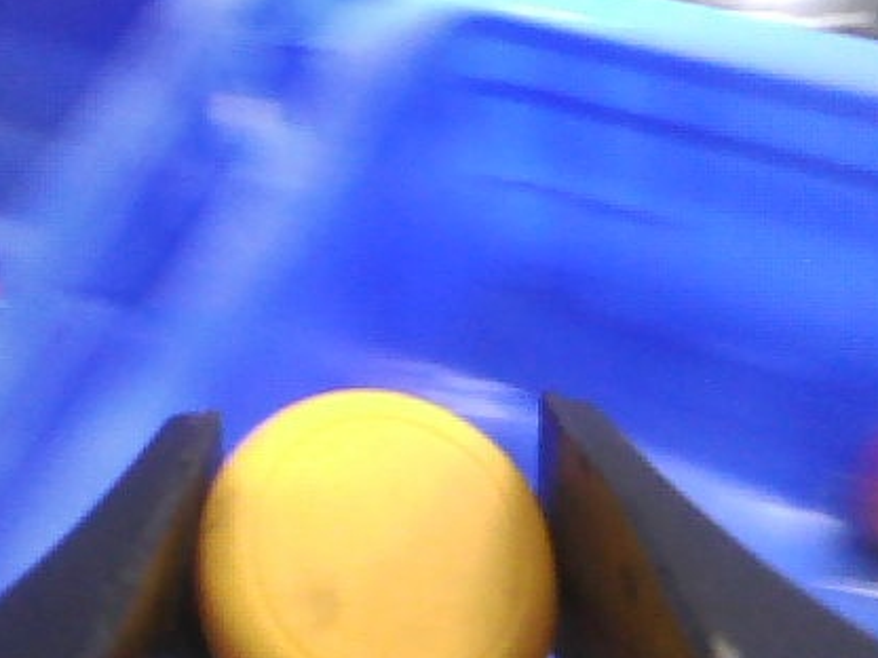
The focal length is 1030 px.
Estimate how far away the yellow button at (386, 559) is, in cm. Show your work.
Physical span ~ 3.3 cm
Endpoints: (199, 559), (551, 559)
Apparent span = 551 - 199 = 352 px
Distance from the camera = focal length * physical span / apparent span = 1030 * 3.3 / 352 = 9.7 cm
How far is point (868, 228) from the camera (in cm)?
25.4
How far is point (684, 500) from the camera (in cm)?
9.1
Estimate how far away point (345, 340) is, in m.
0.279
